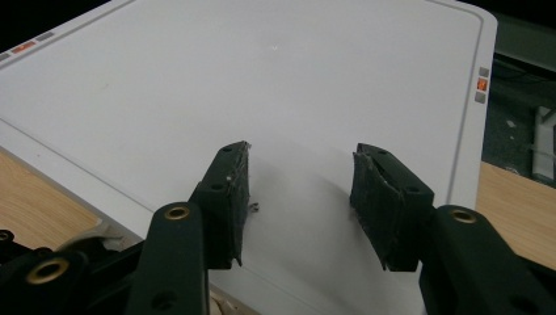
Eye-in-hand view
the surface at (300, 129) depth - 13.6 cm
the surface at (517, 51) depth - 128.0 cm
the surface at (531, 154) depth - 119.5 cm
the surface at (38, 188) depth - 29.5 cm
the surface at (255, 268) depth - 9.8 cm
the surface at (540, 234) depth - 29.3 cm
